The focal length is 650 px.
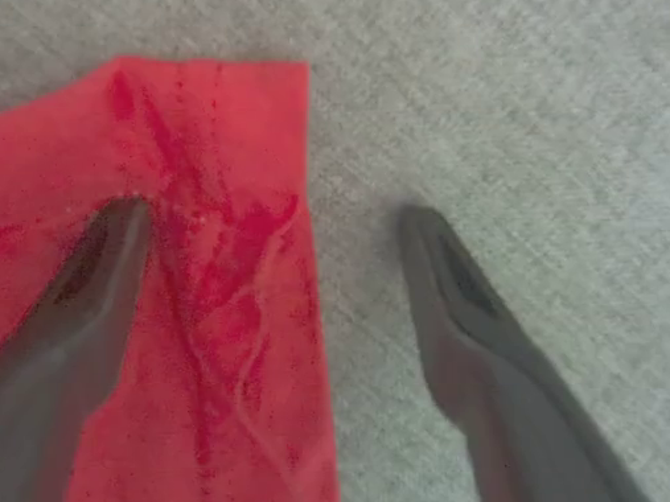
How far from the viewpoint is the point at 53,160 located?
0.10 metres

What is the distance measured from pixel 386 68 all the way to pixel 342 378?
5.7 centimetres

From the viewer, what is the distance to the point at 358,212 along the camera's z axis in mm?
118

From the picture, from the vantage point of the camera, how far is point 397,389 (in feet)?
0.42

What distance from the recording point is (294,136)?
106 mm

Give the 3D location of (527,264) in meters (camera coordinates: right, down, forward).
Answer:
(0.035, 0.002, 0.127)

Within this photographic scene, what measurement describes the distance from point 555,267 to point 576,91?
0.106ft

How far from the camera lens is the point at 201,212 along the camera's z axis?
107 millimetres

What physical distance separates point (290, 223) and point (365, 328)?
2.7 centimetres

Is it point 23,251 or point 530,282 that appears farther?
point 530,282

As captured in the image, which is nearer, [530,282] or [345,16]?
[345,16]

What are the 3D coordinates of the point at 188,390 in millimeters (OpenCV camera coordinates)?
(-26, 25, 118)

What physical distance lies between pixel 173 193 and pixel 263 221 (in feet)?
0.05

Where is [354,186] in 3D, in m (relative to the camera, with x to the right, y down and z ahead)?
(0.004, -0.011, 0.116)

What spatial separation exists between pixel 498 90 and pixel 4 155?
0.278 feet

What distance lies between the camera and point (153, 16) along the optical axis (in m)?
0.10

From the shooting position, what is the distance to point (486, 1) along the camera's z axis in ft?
0.37

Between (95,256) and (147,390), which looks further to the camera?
(147,390)

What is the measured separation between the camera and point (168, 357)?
11.5cm

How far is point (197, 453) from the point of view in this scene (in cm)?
12.1

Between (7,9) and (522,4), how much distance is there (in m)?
0.09
